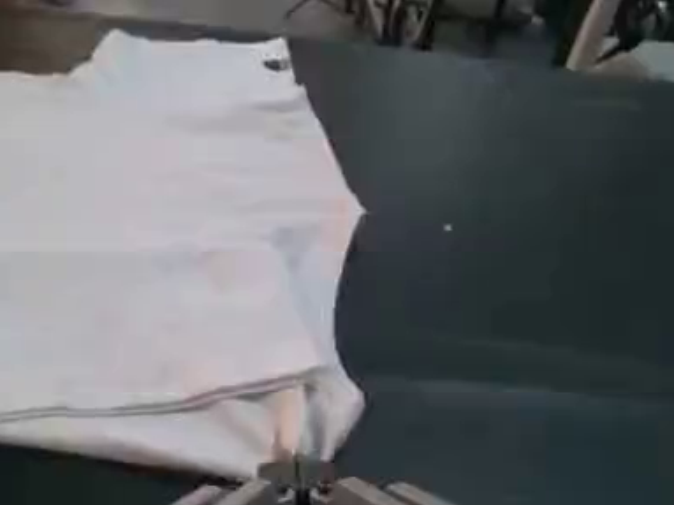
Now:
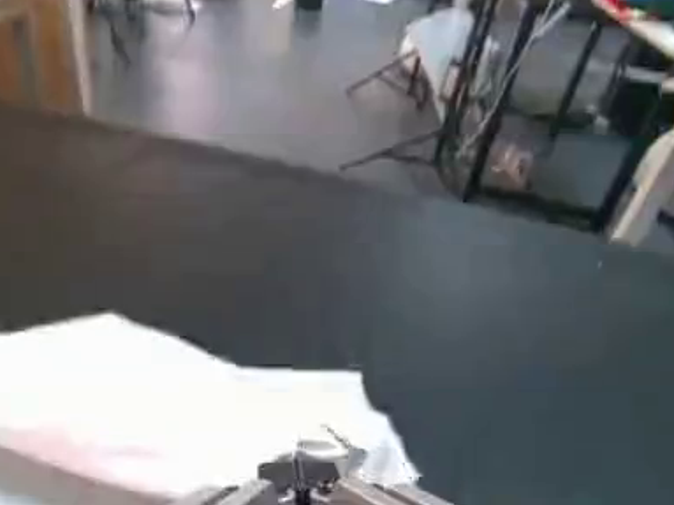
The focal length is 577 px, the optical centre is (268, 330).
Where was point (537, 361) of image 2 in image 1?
[445, 138]
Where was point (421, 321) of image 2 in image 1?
[351, 120]
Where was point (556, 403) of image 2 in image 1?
[459, 161]
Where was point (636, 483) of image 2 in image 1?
[518, 200]
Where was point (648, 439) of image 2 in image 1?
[529, 177]
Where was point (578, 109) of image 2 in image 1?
[512, 11]
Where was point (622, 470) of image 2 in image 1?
[508, 194]
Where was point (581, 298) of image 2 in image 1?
[482, 98]
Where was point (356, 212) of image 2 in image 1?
[292, 55]
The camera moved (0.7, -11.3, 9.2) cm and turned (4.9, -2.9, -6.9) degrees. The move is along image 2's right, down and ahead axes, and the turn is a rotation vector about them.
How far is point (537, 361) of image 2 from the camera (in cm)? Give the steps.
Same point in image 1: (445, 138)
Lens distortion: small
Without the rotation = (445, 138) rotated by (-4.9, 2.9, 6.9) degrees = (492, 212)
Parallax in y = 212 - 361 = -149 px
Pixels from centre = 212 - 330 = -118 px
Depth = (focal length * move down - pixels from centre * move ahead) / parallax = (577 * (-11.3) - (-118) * 9.2) / (-149) = (-6520.1 - (-1085.6)) / (-149) = -5434.5 / (-149) = 36.5 cm
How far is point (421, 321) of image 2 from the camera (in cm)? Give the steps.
Same point in image 1: (351, 120)
Lens distortion: small
Without the rotation = (351, 120) rotated by (-4.9, 2.9, 6.9) degrees = (400, 185)
Parallax in y = 185 - 321 = -136 px
Pixels from centre = 185 - 330 = -145 px
Depth = (focal length * move down - pixels from centre * move ahead) / parallax = (577 * (-11.3) - (-145) * 9.2) / (-136) = (-6520.1 - (-1334)) / (-136) = -5186.1 / (-136) = 38.1 cm
